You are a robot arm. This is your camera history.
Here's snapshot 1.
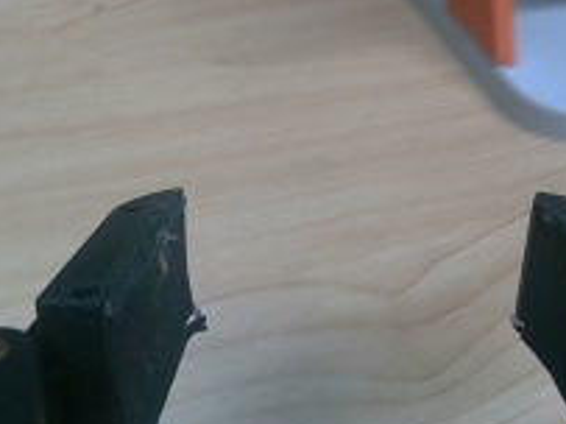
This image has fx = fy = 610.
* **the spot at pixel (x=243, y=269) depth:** 16.7 centimeters
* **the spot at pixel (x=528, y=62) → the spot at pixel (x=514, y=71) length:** 1.1 centimeters
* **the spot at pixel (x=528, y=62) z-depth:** 21.7 centimeters
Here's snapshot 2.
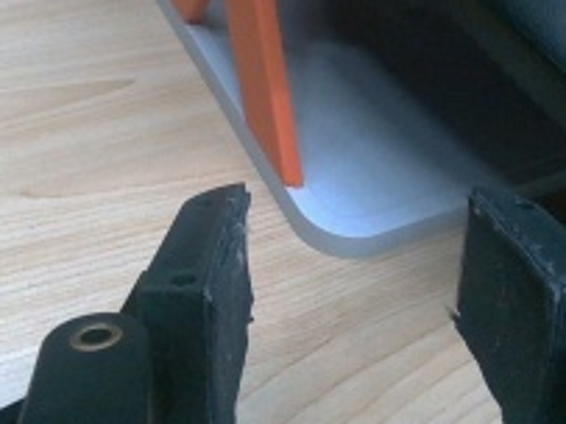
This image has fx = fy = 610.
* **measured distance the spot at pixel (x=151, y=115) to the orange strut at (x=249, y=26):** 6.3 centimeters
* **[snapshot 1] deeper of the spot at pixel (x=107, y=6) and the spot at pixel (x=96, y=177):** The spot at pixel (x=107, y=6)
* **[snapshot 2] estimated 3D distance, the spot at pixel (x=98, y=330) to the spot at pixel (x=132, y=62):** 22.7 centimeters
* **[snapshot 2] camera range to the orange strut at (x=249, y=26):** 22.0 centimeters
